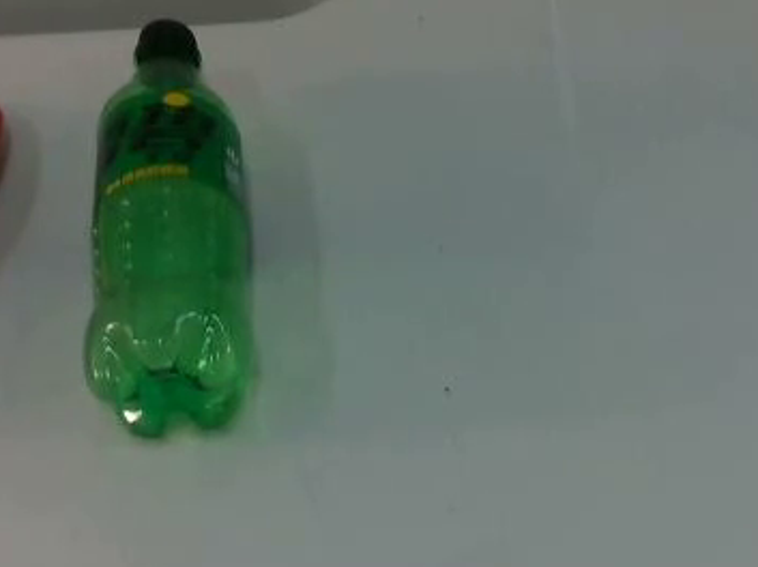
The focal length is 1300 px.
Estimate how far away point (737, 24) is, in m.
0.692
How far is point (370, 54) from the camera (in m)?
0.687
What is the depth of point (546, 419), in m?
0.515
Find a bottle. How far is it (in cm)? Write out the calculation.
Location: (168, 340)
Edge pixels: (93, 227), (248, 227)
Size in the image = 248 − 93 = 155 px
Actual size ≈ 6.1 cm
Depth = focal length × actual size ÷ size in the image = 1300 × 6.1 ÷ 155 = 51.2 cm
